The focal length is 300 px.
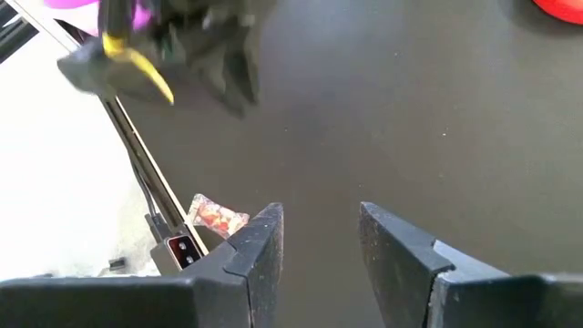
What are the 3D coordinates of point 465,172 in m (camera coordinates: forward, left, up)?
(0.327, -0.187, -0.009)

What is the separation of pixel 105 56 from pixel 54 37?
0.374 metres

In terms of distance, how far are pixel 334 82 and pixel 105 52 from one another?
26.3 centimetres

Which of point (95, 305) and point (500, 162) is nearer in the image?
point (95, 305)

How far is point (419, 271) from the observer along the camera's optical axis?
0.064 m

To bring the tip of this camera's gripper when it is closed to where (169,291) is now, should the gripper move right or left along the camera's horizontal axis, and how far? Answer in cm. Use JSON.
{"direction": "left", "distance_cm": 2.5}

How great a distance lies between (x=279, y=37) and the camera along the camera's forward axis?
0.387 m

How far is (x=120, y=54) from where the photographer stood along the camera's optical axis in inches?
6.01

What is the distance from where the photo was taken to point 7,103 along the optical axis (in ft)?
1.486

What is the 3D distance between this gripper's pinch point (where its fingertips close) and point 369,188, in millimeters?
245

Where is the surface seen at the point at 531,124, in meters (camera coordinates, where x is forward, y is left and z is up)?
(0.321, -0.258, 0.044)

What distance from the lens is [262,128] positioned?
1.231ft

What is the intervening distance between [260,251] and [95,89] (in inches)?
5.85

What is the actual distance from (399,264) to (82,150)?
484 millimetres

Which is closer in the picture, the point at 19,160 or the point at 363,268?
the point at 363,268

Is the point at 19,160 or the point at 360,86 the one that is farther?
the point at 19,160

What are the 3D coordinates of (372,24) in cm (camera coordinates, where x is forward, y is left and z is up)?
(36.7, -9.4, 17.6)

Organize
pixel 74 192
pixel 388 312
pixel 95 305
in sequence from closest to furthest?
pixel 95 305, pixel 388 312, pixel 74 192

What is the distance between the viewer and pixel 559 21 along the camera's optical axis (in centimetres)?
32.9

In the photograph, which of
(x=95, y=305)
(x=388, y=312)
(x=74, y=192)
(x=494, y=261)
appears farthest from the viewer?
(x=74, y=192)

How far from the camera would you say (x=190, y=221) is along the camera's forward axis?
0.375 metres

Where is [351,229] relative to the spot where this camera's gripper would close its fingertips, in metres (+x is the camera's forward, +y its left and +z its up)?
(0.232, -0.052, -0.056)

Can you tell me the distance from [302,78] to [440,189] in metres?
0.210

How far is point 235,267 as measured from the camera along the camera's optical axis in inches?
2.35

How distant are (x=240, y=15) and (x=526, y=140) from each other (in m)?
0.322

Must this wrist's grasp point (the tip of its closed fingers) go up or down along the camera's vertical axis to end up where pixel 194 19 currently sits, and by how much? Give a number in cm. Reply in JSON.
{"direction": "up", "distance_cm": 11.1}

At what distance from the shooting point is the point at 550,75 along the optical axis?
324mm
